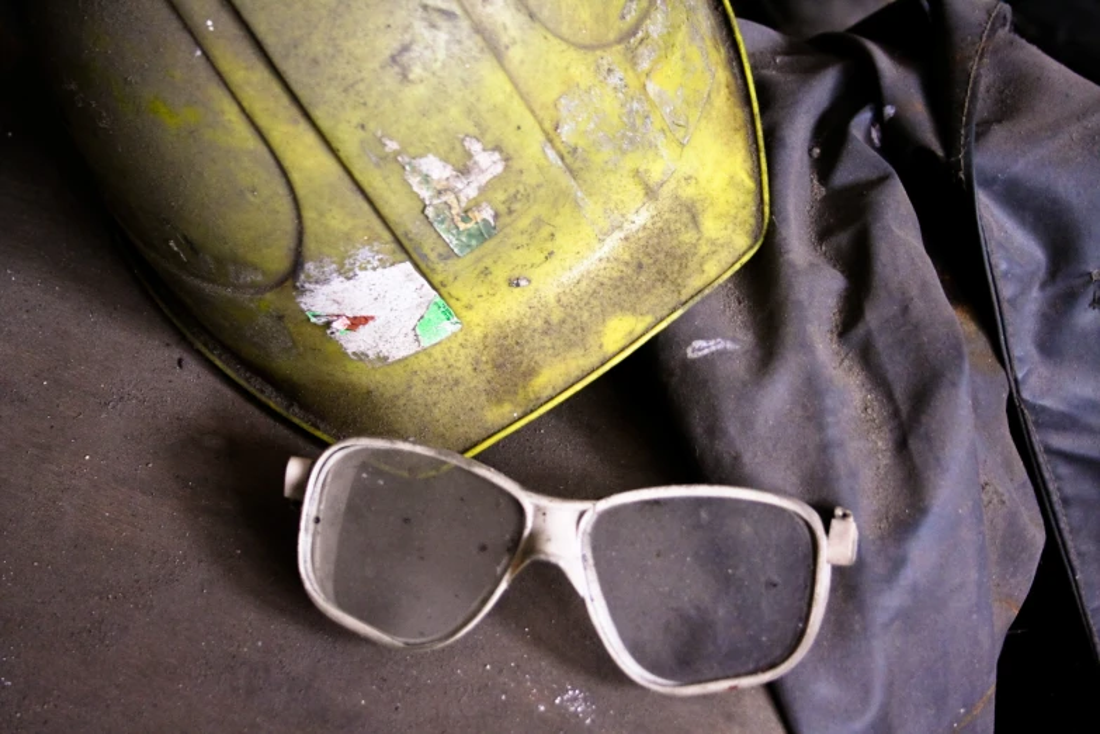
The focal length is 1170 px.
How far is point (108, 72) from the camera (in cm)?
29.2
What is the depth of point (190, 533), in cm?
33.0
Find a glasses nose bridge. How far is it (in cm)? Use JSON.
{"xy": [558, 537], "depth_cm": 31.0}
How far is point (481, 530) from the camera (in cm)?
31.6
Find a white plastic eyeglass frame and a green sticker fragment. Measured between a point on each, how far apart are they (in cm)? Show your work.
White plastic eyeglass frame: at (571, 553), depth ≈ 31.0 cm
Green sticker fragment: at (461, 227), depth ≈ 30.6 cm
Offset in the image plane ≈ 9.0 cm
Depth offset = 31.0 − 30.6 = 0.4 cm
Distance = √(offset in the image plane² + depth offset²) = √(9.0² + 0.4²) = 9.0 cm
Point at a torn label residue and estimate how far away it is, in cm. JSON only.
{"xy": [380, 311], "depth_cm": 31.8}
